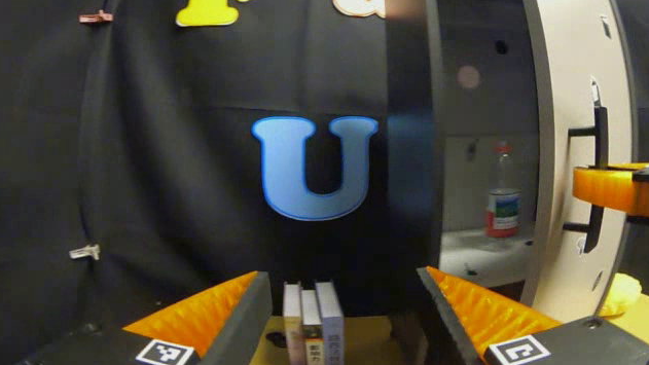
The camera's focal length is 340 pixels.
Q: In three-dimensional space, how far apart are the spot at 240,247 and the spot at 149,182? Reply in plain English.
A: Just about 12.4 inches.
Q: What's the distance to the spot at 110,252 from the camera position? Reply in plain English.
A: Around 32.6 inches.
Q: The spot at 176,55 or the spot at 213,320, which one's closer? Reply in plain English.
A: The spot at 213,320, I think.
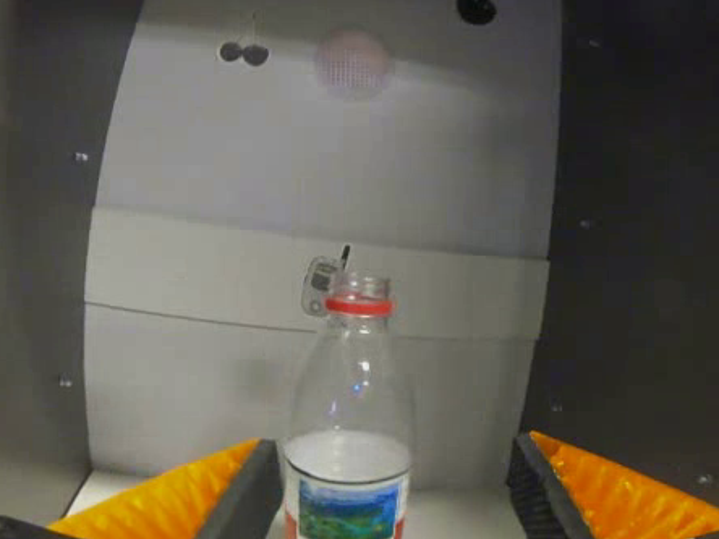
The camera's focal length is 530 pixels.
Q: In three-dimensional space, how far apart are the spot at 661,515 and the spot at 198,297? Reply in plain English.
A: Just about 12.8 inches.
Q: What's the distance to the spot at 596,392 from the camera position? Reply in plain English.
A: Around 13.1 inches.
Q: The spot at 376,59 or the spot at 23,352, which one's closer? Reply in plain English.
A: The spot at 23,352, I think.
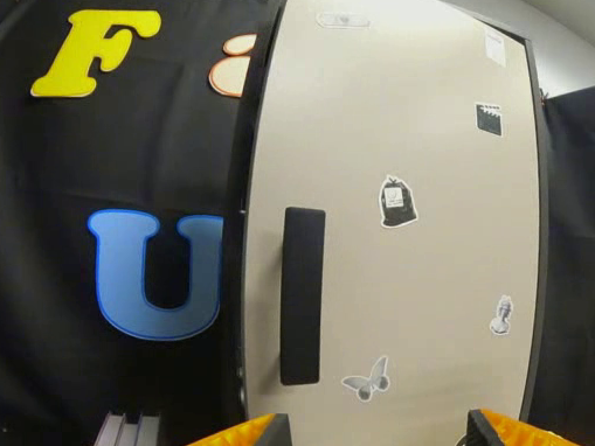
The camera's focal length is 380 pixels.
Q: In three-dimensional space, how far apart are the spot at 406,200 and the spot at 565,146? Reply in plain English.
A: Just about 49.7 inches.
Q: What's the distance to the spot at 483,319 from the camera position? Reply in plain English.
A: Around 13.5 inches.
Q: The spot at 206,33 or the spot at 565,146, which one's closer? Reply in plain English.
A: The spot at 206,33, I think.
